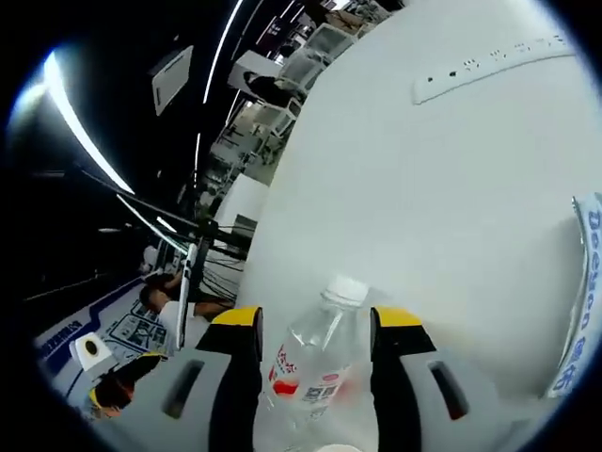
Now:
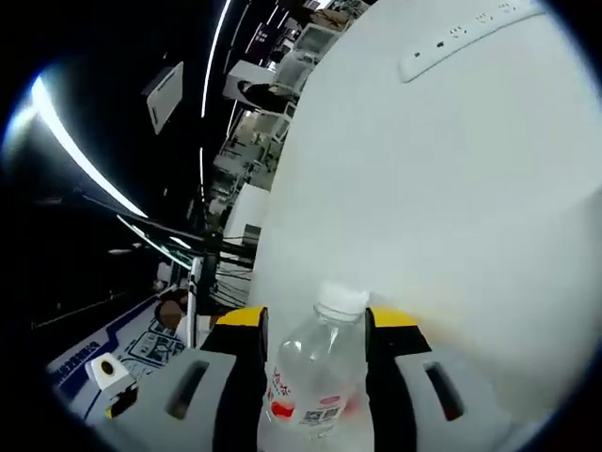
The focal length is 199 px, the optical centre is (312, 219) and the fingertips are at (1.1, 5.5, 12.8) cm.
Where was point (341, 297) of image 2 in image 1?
[345, 284]
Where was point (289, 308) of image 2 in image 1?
[286, 307]
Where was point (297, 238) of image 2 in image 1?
[297, 237]
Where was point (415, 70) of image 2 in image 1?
[427, 93]
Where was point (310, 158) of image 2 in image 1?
[315, 162]
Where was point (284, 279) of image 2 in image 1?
[281, 275]
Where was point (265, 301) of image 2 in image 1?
[259, 295]
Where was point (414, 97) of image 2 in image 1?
[424, 119]
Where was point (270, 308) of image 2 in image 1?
[264, 307]
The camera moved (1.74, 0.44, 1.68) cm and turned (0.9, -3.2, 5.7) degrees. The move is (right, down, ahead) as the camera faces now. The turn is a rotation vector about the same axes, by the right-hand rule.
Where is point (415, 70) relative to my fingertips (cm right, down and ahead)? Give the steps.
Same point in image 1: (427, 93)
Lens distortion: too large to triangulate
Depth by eye ≈ 14.2 cm
Right of the camera ≈ 10.8 cm
Down from the camera ≈ -15.7 cm
Offset = (right, down, depth) - fingertips = (10.8, -15.7, 14.2) - (1.1, 5.5, 12.8) = (9.7, -21.2, 1.4) cm
If I closed now, would that point be between the fingertips? no
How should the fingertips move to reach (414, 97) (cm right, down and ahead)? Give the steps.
Same point in image 1: (424, 119)
Lens distortion: too large to triangulate
Depth by eye ≈ 14.2 cm
Right of the camera ≈ 9.6 cm
Down from the camera ≈ -11.5 cm
Offset = (right, down, depth) - fingertips = (9.6, -11.5, 14.2) - (1.1, 5.5, 12.8) = (8.5, -17.0, 1.4) cm
If I closed now, would that point be between the fingertips? no
